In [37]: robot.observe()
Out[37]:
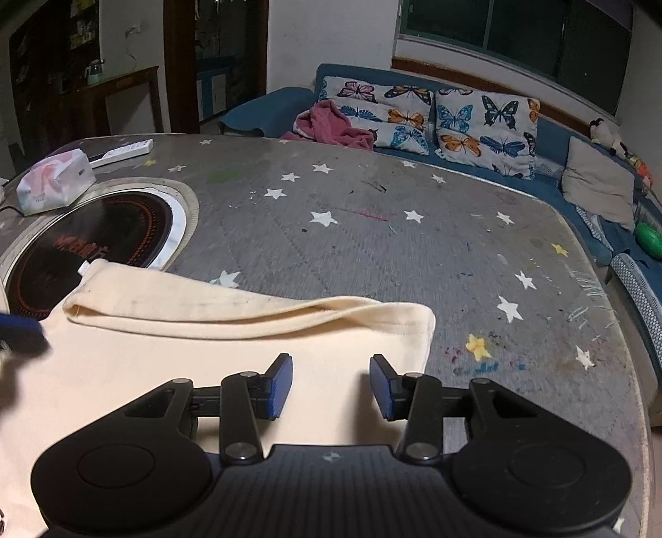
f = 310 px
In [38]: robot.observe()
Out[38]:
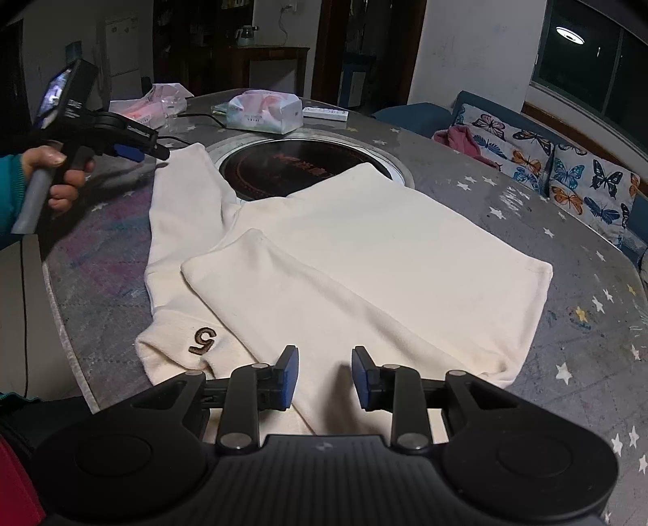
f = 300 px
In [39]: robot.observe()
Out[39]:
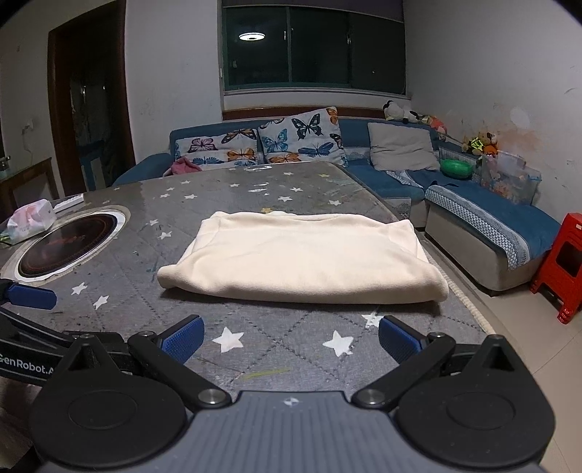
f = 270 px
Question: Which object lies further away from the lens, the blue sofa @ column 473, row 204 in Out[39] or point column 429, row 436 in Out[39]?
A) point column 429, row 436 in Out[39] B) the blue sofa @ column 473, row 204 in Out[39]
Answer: B) the blue sofa @ column 473, row 204 in Out[39]

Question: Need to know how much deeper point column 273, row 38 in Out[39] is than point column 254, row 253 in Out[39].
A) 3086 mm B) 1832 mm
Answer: B) 1832 mm

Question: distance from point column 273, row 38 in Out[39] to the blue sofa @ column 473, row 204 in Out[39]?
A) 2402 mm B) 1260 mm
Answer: A) 2402 mm

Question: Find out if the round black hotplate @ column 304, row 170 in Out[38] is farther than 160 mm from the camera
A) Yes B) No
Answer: A) Yes

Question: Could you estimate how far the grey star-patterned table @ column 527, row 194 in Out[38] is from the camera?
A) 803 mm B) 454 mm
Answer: B) 454 mm

